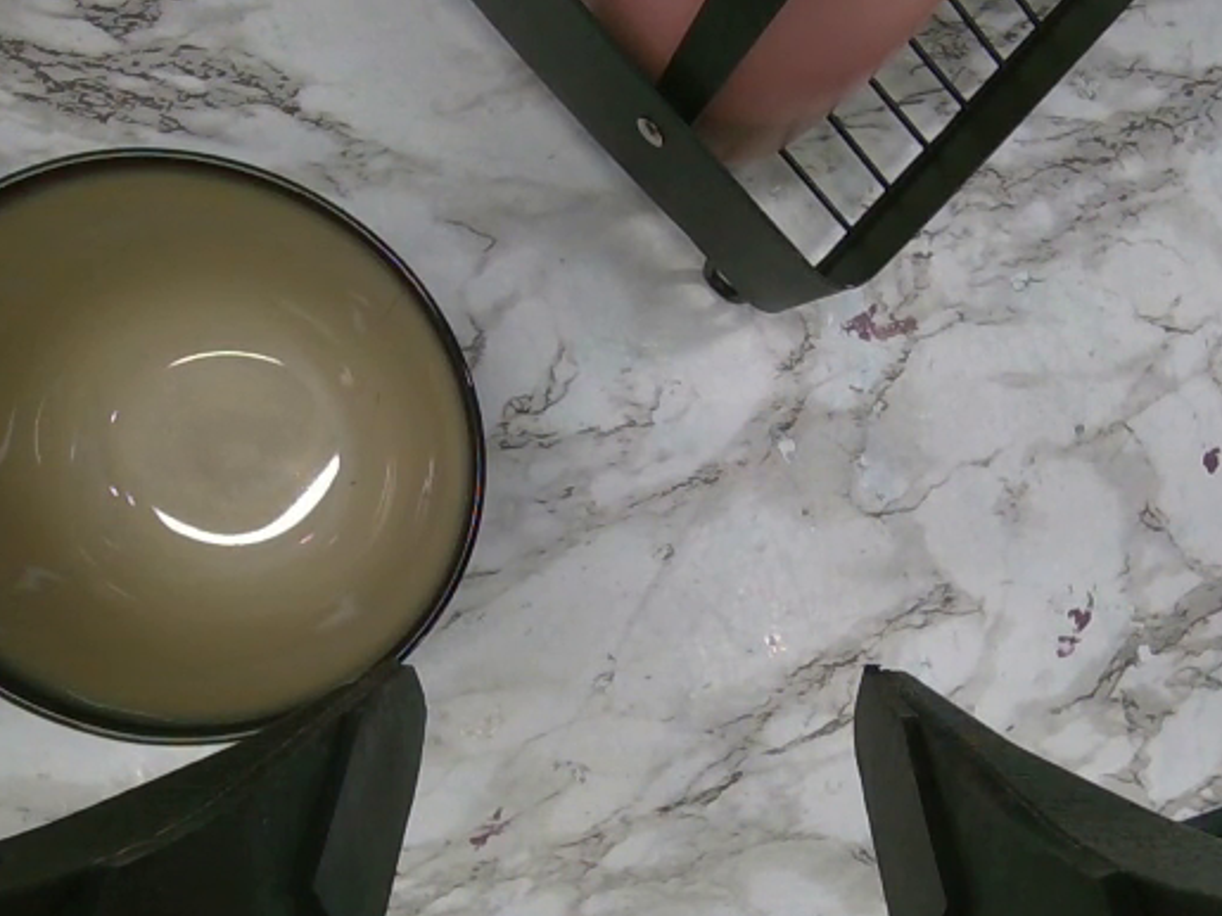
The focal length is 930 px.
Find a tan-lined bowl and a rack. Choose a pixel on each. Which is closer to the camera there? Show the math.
Tan-lined bowl: pixel (200, 421), depth ≈ 24.2 cm
Rack: pixel (874, 169), depth ≈ 28.2 cm
Comparison: 24.2 < 28.2
Answer: tan-lined bowl
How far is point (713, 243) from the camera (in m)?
0.25
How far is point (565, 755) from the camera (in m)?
0.29
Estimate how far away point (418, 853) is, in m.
0.29
